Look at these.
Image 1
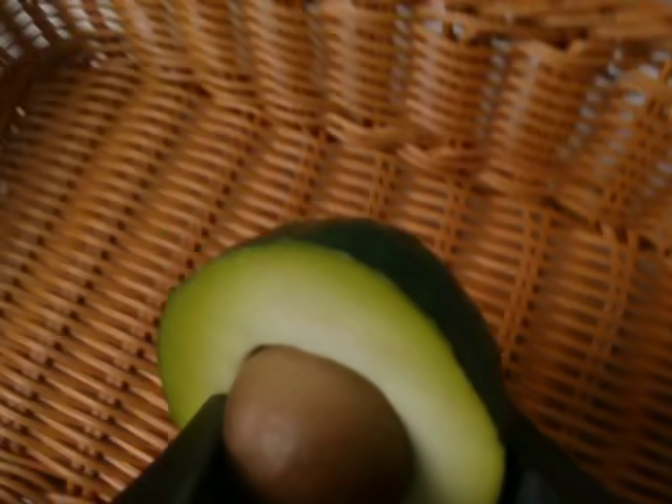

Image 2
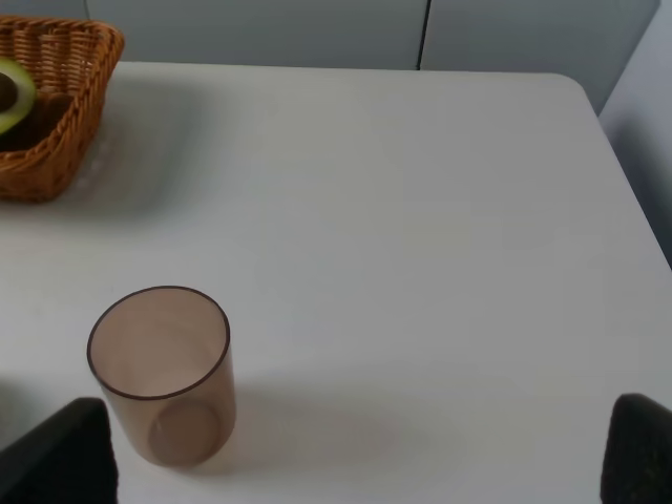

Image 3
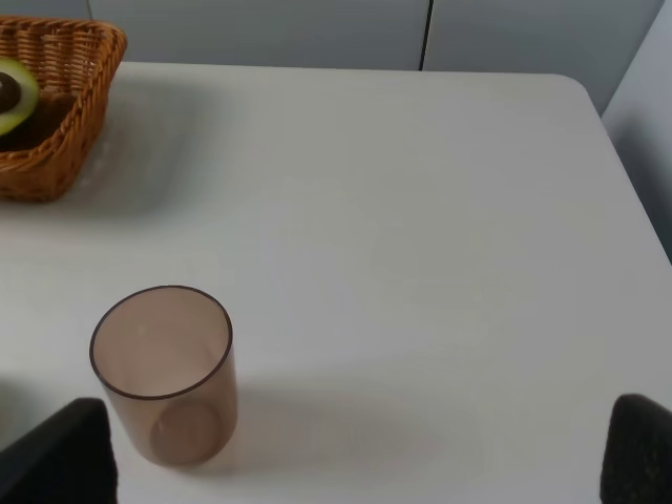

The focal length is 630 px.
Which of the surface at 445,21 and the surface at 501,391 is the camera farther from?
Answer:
the surface at 445,21
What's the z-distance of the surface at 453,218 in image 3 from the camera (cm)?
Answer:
51.8 centimetres
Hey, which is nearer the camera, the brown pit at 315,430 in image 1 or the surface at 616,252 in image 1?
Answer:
the brown pit at 315,430 in image 1
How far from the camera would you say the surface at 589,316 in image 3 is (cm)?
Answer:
45.7 centimetres
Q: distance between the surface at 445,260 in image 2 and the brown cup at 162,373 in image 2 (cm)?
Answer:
22.6 centimetres
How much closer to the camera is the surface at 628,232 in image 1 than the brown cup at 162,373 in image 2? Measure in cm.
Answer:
21.6 centimetres
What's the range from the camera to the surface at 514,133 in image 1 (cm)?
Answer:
17.2 centimetres
